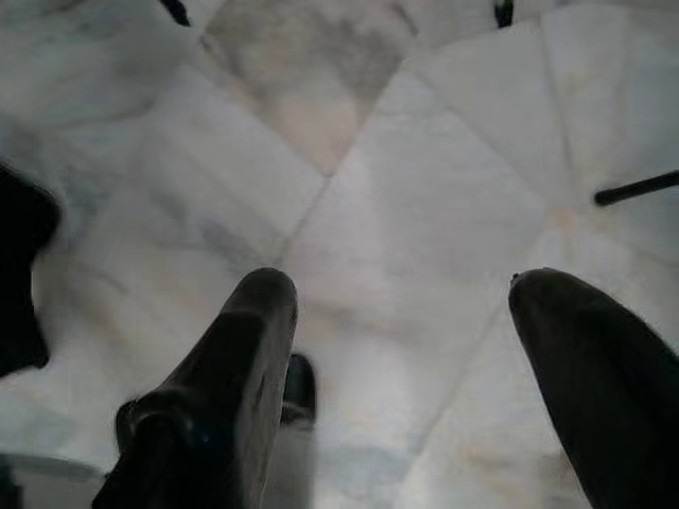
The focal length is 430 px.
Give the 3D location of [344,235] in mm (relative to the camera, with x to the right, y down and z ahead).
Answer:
(8, -20, 663)

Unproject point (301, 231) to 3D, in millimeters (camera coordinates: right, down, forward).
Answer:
(-57, -27, 664)

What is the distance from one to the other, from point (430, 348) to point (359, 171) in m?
0.293

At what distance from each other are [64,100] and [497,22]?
2.684 feet

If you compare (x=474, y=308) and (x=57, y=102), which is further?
(x=57, y=102)

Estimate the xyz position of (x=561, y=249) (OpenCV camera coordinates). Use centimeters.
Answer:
(34.6, 0.1, 66.4)

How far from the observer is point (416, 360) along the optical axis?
0.638 m

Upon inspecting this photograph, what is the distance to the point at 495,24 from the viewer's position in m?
0.716

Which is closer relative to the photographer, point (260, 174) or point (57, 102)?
point (260, 174)

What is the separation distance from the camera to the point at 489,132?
687mm

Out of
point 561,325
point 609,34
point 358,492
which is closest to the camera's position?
point 561,325

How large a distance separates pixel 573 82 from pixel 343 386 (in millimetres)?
628

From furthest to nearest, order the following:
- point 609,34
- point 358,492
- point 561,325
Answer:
1. point 609,34
2. point 358,492
3. point 561,325

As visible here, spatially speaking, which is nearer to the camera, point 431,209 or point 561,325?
point 561,325

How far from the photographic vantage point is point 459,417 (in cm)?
62.8

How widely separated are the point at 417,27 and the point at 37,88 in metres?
0.746

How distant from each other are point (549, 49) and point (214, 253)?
25.64 inches

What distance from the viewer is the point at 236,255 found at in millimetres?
661

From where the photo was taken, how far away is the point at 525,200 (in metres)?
0.673

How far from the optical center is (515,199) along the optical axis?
673mm

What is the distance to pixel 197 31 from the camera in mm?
751

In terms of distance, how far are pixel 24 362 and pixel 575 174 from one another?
892mm

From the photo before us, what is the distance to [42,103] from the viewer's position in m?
0.842
